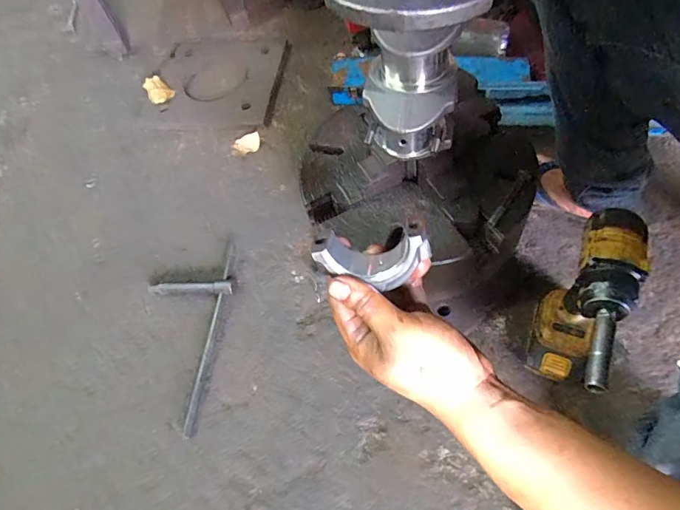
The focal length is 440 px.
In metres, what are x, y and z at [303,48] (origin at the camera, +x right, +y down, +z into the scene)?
(-0.088, -0.515, 1.104)

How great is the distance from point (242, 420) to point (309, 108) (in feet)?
2.219

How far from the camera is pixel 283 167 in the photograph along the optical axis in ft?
2.972

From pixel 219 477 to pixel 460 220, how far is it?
0.471 metres

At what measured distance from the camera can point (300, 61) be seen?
1.056m

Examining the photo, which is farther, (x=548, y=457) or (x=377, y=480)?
(x=377, y=480)

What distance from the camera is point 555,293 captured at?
59.8 centimetres

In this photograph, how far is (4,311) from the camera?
32.60 inches

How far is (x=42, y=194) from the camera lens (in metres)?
0.940

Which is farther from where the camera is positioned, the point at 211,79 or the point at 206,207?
the point at 211,79

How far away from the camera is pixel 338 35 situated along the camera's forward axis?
113.6cm

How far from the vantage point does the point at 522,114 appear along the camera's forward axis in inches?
31.25

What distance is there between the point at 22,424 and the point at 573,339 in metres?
0.814

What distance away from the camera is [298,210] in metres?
0.847

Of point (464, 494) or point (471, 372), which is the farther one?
point (464, 494)

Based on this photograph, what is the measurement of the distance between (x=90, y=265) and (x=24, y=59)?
36.60 inches

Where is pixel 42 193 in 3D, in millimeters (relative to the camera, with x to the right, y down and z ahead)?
(-598, -125, 941)

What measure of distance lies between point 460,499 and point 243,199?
625 mm

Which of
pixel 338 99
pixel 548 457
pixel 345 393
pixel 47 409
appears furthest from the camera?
pixel 338 99

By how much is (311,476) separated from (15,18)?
1.577 m

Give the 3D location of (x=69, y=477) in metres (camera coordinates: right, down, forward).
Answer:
(-0.375, 0.311, 0.647)

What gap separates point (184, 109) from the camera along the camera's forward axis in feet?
3.299

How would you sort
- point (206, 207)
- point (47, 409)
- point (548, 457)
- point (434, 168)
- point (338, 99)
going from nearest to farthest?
point (548, 457) → point (434, 168) → point (47, 409) → point (206, 207) → point (338, 99)
